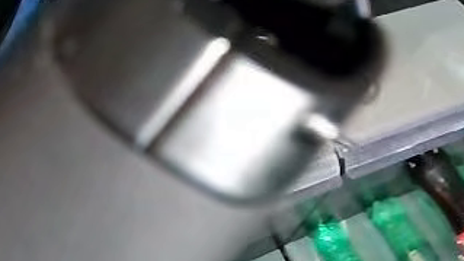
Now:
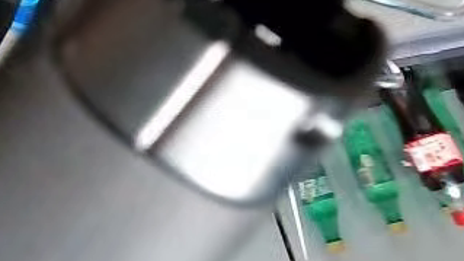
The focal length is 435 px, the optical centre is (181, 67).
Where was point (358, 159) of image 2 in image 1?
[406, 258]
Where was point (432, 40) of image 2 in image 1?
[453, 117]
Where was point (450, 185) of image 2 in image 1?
out of view
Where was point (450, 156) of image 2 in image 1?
out of view
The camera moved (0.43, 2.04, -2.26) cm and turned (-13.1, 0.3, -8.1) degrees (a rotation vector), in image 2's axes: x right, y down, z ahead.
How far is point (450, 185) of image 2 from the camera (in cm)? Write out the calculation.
Match in image 1: out of view, so can't triangulate
Depth: about 57.2 cm
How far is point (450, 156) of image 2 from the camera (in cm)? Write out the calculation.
Match in image 1: out of view, so can't triangulate
Depth: about 57.5 cm
